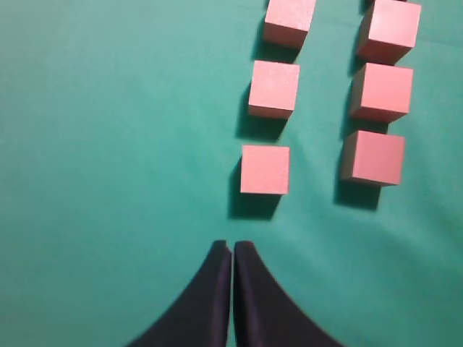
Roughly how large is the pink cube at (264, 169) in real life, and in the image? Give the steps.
True size ≈ 3.0 cm
Edge pixels: (242, 168), (289, 171)
Size in pixels = sqrt((289 - 242)^2 + (171 - 168)^2) = 47 px
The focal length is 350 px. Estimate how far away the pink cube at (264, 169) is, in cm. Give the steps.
Distance from the camera = focal length * true size / size in pixels = 350 * 3.0 / 47 = 22.3 cm
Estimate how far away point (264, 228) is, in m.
0.25
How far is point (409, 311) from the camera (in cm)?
24.3
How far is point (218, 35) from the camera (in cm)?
26.9
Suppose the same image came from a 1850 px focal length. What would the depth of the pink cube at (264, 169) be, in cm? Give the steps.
Distance from the camera = focal length * true size / size in pixels = 1850 * 3.0 / 47 = 118.1 cm
